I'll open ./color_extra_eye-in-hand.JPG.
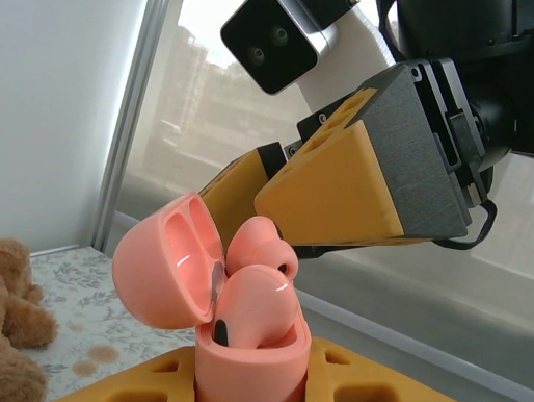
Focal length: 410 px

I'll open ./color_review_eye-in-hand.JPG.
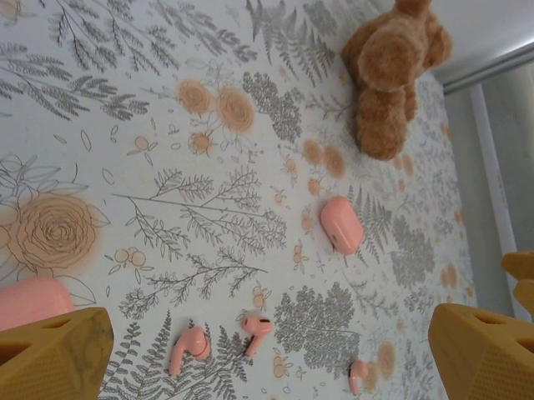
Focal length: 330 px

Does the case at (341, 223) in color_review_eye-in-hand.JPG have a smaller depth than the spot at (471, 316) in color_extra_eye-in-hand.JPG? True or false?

true

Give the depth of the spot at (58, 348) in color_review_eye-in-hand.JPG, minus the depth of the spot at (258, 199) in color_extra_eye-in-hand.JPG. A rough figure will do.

-5 centimeters

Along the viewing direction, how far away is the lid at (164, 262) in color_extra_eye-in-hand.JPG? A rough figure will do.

7 centimeters

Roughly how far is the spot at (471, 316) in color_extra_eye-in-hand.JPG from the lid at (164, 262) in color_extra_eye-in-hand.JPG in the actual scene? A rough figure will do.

79 centimeters

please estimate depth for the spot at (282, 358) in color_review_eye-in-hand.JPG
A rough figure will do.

27 centimeters

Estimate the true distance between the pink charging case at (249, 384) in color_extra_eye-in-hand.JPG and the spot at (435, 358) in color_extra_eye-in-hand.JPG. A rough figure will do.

78 centimeters

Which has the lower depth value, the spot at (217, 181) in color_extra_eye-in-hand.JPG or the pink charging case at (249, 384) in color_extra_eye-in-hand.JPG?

the pink charging case at (249, 384) in color_extra_eye-in-hand.JPG

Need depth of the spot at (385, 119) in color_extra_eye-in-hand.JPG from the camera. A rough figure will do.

12 centimeters

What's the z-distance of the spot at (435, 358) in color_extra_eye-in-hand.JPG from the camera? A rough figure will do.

74 centimeters

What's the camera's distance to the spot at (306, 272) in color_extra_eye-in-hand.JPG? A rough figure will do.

82 centimeters

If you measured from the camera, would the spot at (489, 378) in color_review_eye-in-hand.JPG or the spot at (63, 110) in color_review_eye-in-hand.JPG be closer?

the spot at (489, 378) in color_review_eye-in-hand.JPG

